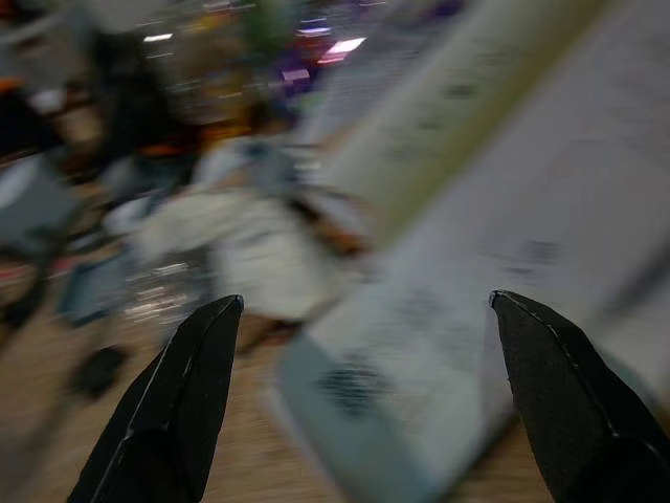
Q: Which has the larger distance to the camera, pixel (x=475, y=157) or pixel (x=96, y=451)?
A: pixel (x=475, y=157)
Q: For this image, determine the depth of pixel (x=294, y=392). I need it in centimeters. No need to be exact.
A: 14
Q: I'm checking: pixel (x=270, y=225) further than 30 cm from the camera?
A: No.
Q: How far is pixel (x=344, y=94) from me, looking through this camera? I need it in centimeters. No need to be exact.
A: 20
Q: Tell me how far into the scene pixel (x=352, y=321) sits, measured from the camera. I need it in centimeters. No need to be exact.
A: 13
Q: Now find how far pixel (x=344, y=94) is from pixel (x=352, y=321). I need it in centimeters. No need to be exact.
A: 11
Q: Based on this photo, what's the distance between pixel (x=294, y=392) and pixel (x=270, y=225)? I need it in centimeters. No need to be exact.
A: 7
